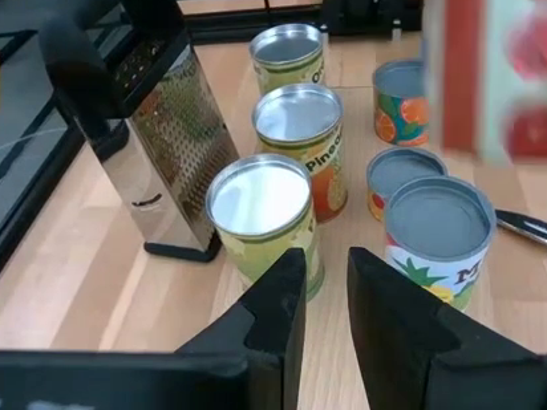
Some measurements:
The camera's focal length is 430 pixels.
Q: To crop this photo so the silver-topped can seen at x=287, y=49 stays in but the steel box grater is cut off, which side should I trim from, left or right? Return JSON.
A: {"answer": "left"}
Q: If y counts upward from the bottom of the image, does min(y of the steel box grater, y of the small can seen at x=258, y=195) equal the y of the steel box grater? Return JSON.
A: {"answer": "no"}
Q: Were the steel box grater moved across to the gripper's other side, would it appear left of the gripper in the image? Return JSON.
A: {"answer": "no"}
